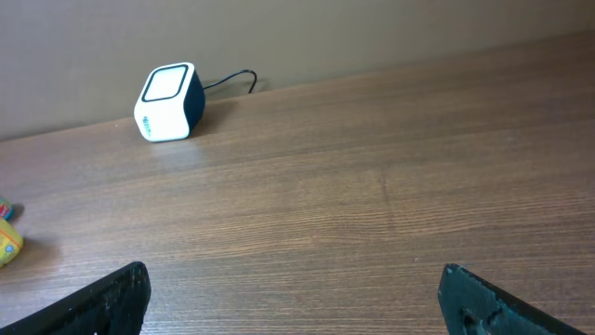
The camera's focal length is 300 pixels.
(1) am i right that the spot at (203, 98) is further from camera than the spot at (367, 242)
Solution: yes
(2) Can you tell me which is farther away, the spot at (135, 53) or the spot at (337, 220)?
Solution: the spot at (135, 53)
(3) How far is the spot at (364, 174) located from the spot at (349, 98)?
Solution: ~20 cm
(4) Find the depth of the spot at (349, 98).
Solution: ~49 cm
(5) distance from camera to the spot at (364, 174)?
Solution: ~34 cm
